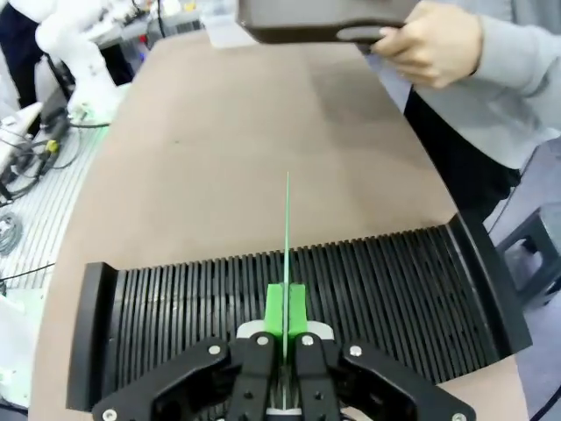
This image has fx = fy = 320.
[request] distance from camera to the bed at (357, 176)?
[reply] I can't answer that: there isn't a bed in the photo.
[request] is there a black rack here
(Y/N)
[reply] Y
